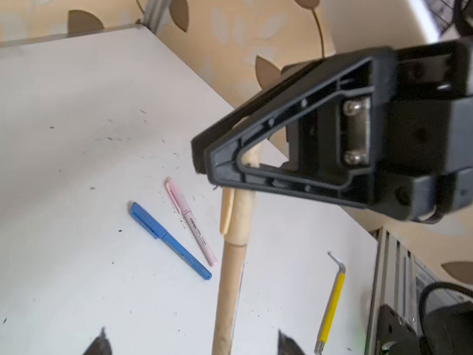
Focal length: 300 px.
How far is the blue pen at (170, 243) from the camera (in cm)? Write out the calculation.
Physical span: about 13.4 cm
Edges: (131, 206), (207, 279)
Span in the image = sqrt((207 - 131)^2 + (279 - 206)^2) = 105 px
Distance from the camera = focal length * physical span / span in the image = 300 * 13.4 / 105 = 38.3 cm
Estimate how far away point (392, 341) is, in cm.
46.4
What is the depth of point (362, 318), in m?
0.480
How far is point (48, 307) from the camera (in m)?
0.290
